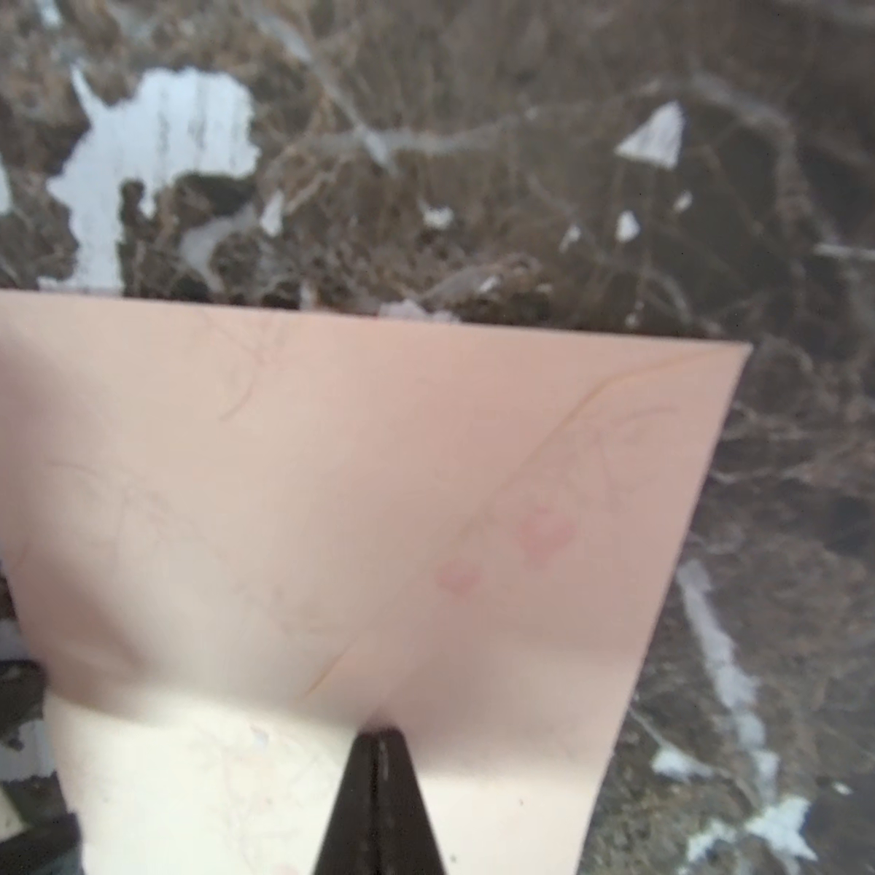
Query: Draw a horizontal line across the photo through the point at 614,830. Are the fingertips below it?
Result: No.
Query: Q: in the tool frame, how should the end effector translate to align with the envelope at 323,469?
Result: Left 0.3 inches, up 2.0 inches.
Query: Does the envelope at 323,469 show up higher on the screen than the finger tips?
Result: Yes.
